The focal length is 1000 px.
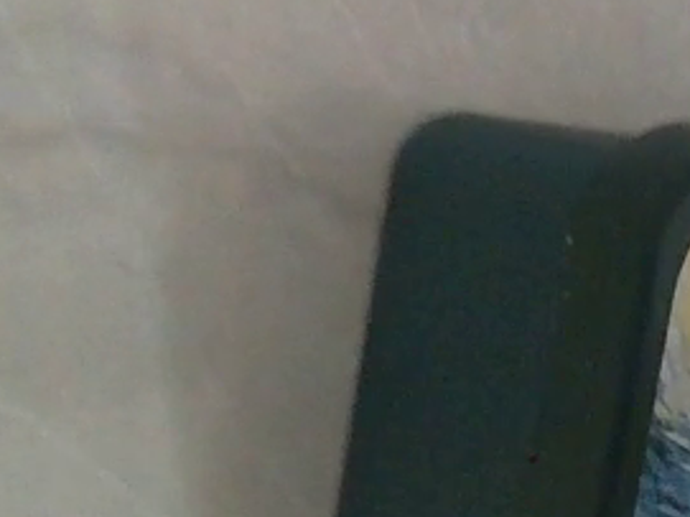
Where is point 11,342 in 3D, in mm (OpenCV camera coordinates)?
(-49, 12, 151)

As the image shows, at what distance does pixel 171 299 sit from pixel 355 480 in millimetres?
42

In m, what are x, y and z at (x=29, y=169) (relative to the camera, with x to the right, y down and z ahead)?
(-0.046, -0.013, 0.147)

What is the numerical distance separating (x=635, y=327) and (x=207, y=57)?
81 mm

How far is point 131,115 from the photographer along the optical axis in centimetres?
15.0

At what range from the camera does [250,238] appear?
15.9 cm

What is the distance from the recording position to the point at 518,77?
0.553ft

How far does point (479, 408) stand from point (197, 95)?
0.06 m

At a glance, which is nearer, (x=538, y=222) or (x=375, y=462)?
(x=538, y=222)

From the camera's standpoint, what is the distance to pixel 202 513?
6.52 inches

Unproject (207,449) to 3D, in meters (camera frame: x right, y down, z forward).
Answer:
(-0.022, 0.031, 0.164)

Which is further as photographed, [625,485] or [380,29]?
[380,29]

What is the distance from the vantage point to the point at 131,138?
0.494 feet

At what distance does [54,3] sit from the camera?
0.471 feet

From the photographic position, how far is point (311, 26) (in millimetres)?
156

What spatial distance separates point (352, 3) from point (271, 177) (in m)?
0.03

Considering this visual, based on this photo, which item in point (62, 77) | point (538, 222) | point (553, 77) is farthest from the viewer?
point (553, 77)

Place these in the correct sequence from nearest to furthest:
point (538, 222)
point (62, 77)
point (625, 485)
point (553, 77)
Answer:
point (625, 485), point (538, 222), point (62, 77), point (553, 77)

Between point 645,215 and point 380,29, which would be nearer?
point 645,215

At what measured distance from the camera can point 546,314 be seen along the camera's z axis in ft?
0.39

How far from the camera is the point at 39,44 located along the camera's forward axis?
0.472ft

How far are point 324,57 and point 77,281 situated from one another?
51 millimetres

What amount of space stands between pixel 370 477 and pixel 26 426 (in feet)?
0.17
